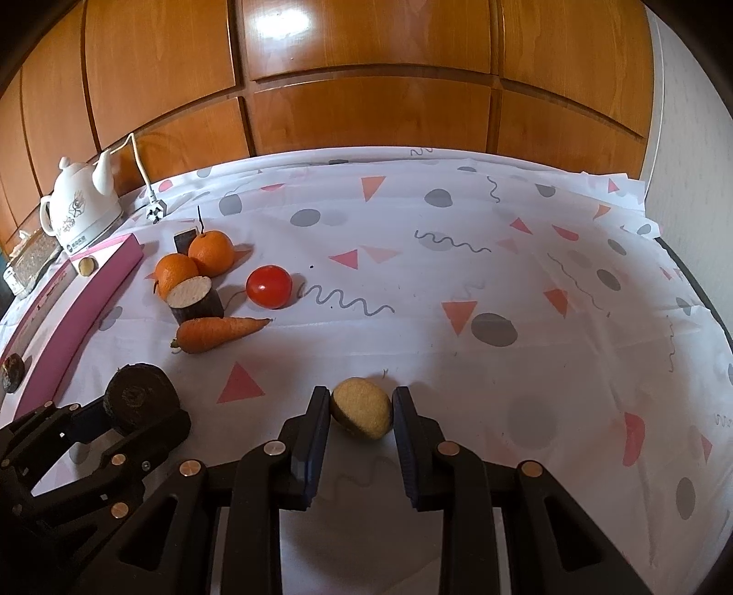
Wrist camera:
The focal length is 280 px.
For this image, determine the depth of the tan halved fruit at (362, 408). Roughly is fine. About 0.11 meters.
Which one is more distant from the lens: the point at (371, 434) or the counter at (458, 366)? The counter at (458, 366) lies farther out.
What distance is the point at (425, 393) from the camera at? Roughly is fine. Roughly 0.13 meters.
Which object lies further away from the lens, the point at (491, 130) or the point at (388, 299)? I think the point at (491, 130).
